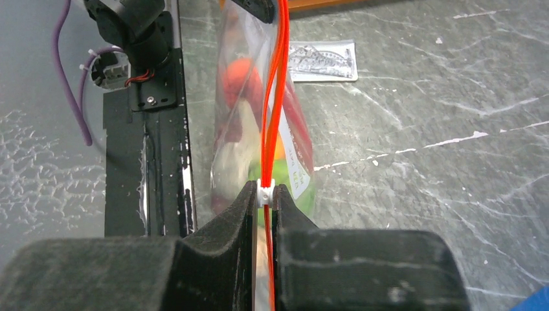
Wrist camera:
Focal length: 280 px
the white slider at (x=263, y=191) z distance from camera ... 14.0 cm
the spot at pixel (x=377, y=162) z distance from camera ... 39.5 cm
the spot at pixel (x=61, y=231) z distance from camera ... 36.1 cm
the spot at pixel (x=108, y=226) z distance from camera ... 36.1 cm
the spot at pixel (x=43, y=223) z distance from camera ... 36.6 cm
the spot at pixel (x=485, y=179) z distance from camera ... 38.3 cm
